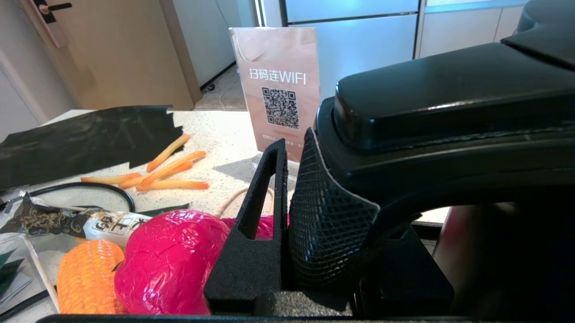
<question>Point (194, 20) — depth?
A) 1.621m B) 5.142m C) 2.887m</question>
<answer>C</answer>
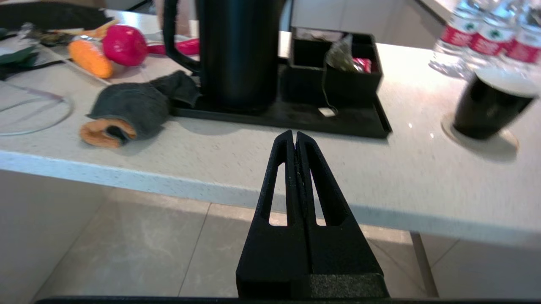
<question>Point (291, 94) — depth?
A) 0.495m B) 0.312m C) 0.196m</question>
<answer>A</answer>
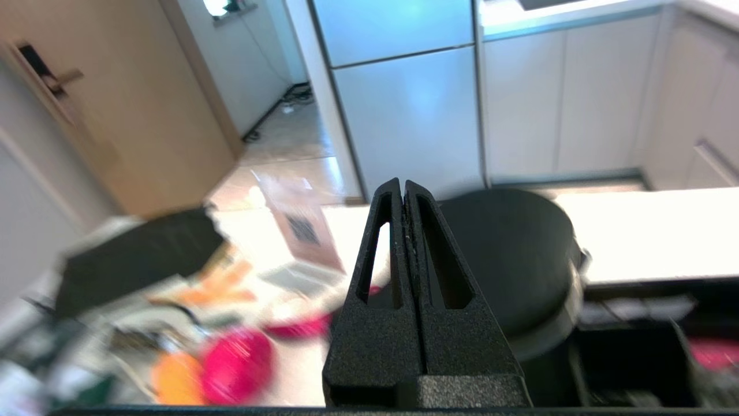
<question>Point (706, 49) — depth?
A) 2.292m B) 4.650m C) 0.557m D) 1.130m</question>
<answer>D</answer>
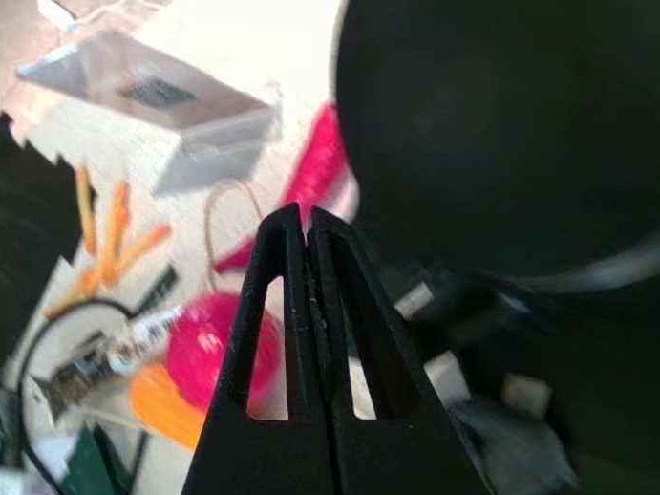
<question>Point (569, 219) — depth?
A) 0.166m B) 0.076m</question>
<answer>A</answer>
